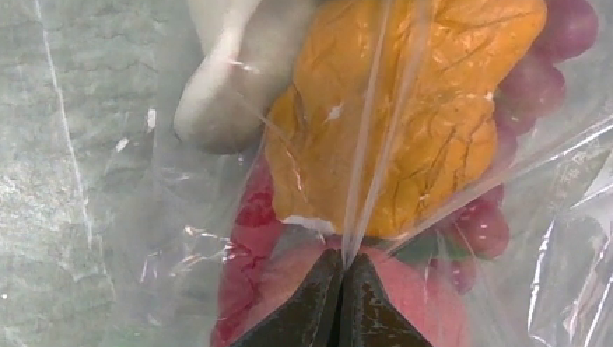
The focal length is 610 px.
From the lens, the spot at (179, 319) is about 8.9 in away.
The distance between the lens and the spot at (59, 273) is 8.3 in.
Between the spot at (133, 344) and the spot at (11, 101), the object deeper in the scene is the spot at (133, 344).
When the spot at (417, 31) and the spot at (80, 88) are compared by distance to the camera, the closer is the spot at (417, 31).
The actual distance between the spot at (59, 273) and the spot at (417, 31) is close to 5.6 in.
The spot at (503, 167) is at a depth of 6.6 in.
